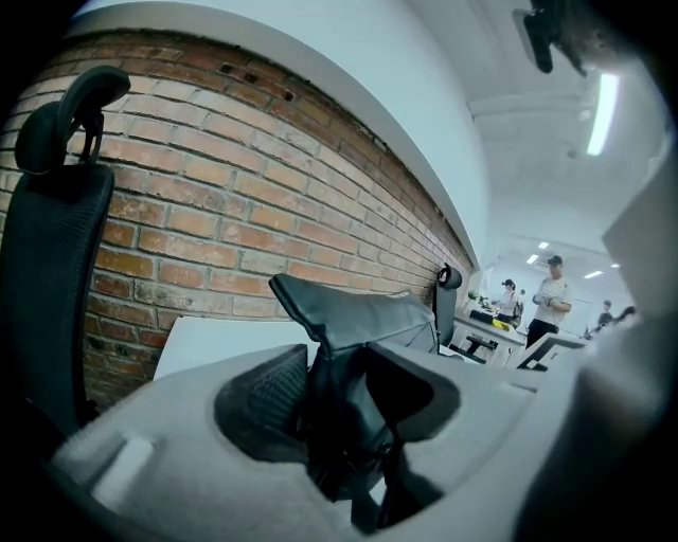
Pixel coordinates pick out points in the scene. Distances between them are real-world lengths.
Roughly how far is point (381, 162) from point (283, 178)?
403mm

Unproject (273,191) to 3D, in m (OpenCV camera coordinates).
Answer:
(-0.161, -0.194, 0.359)

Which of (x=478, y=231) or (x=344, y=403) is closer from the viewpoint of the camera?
(x=344, y=403)

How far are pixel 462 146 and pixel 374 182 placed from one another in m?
0.863

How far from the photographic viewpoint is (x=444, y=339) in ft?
3.270

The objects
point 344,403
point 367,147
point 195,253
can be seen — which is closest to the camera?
point 344,403

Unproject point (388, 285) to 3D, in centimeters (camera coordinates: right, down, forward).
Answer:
(23.4, 7.8, 73.0)

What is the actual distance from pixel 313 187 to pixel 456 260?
160.7 cm

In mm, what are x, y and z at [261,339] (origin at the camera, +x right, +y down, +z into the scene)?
(-188, 171, 347)

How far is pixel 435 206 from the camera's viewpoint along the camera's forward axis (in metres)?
0.888

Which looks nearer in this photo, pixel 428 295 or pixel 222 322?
pixel 222 322

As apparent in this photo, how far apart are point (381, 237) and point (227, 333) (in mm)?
605

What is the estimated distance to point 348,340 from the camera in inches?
3.85

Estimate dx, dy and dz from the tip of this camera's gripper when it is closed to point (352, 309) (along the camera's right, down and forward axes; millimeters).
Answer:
(3, -22, 11)

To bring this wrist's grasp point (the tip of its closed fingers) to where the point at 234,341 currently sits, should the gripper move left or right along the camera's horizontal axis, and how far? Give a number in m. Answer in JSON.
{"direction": "left", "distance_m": 0.236}

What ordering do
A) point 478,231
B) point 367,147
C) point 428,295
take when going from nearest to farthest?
point 367,147, point 428,295, point 478,231

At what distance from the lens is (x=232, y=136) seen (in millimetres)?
265

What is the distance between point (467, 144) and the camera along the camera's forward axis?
2.686 ft

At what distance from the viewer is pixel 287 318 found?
17.99 inches

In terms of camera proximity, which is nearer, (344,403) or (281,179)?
(344,403)

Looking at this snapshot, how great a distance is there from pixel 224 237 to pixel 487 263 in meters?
3.058

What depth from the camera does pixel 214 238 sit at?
0.304 meters

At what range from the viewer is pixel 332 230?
486 mm

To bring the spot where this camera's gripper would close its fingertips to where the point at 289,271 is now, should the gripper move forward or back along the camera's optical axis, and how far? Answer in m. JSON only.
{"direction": "forward", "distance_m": 0.322}

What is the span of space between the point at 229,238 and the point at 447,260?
4.885ft

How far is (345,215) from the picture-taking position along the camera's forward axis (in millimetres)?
505

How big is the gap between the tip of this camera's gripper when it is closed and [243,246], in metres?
0.351
